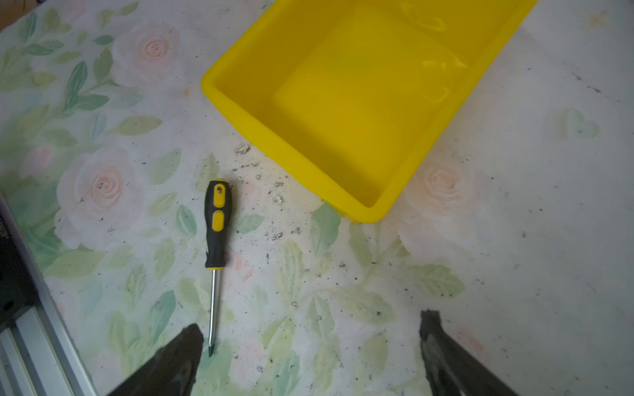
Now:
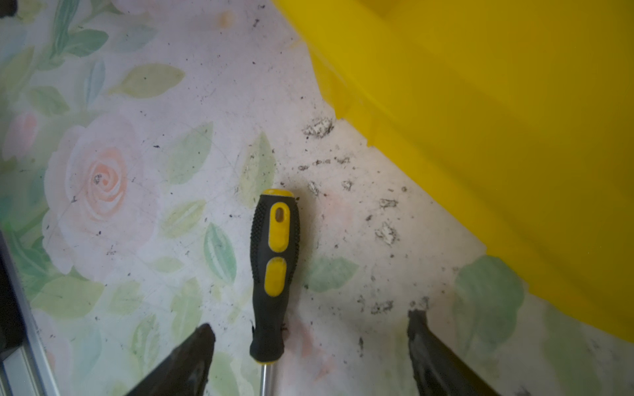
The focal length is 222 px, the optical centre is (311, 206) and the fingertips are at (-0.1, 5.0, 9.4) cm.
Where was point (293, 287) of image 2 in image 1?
[230, 232]
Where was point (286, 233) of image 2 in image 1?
[223, 198]
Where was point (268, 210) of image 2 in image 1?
[213, 187]
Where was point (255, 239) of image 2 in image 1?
[206, 204]
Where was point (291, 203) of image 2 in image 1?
[226, 184]
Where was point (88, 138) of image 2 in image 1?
[93, 160]
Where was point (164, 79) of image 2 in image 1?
[149, 124]
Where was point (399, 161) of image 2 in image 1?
[280, 162]
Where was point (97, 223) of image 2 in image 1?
[100, 213]
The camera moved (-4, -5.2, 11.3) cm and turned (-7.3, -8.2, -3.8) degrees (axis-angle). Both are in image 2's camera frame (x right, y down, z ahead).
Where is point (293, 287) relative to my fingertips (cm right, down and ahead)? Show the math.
Match in image 1: (230, 232)
Lens distortion: small
Corrected for the turn = (230, 232) rotated by (7.3, 8.2, 3.8) degrees = (264, 199)
Shift in y = 199 − 287 = -88 px
Pixels from centre = 199 − 206 = -7 px
Depth = (focal length × move down − pixels from centre × move ahead) / shift = (222 × (-5.2) − (-7) × 11.3) / (-88) = (-1154.4 − (-79.1)) / (-88) = -1075.3 / (-88) = 12.2 cm
Right of the camera ≈ -1.0 cm
Down from the camera ≈ 4.2 cm
From the fingertips = (right, down, depth) − fingertips = (-1.0, 4.2, 12.2) − (-0.1, 5.0, 9.4) = (-0.9, -0.8, 2.8) cm
Is that point where the fingertips would close? no
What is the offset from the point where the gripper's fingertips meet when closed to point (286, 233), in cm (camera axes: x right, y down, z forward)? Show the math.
Match in image 1: (223, 198)
Lens distortion: small
Corrected for the turn = (223, 198) rotated by (7.3, 8.2, 3.8) degrees = (259, 166)
Shift in y = 166 − 233 = -67 px
Pixels from centre = 166 − 206 = -40 px
Depth = (focal length × move down − pixels from centre × move ahead) / shift = (222 × (-5.2) − (-40) × 11.3) / (-67) = (-1154.4 − (-452)) / (-67) = -702.4 / (-67) = 10.5 cm
Right of the camera = (x − centre x) × depth / focal length = (286 − 311) × 10.5 / 222 = -1.2 cm
Down from the camera = (y − centre y) × depth / focal length = (233 − 206) × 10.5 / 222 = 1.3 cm
From the fingertips = (right, down, depth) − fingertips = (-1.2, 1.3, 10.5) − (-0.1, 5.0, 9.4) = (-1.1, -3.7, 1.1) cm
Is that point where the fingertips would close? no
